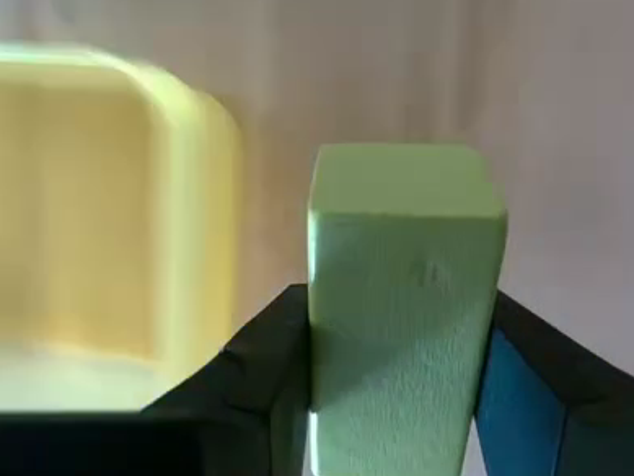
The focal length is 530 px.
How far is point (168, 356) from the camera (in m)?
0.210
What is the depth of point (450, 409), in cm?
9.1
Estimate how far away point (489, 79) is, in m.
0.163
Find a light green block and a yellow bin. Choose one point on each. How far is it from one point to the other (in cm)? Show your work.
Light green block: at (406, 225), depth ≈ 7.7 cm
Yellow bin: at (26, 258), depth ≈ 21.2 cm
Difference across the image ≈ 13.7 cm
Depth difference = 21.2 - 7.7 = 13.5 cm
Distance = sqrt(difference across the image^2 + depth difference^2) = sqrt(13.7^2 + 13.5^2) = 19.2 cm
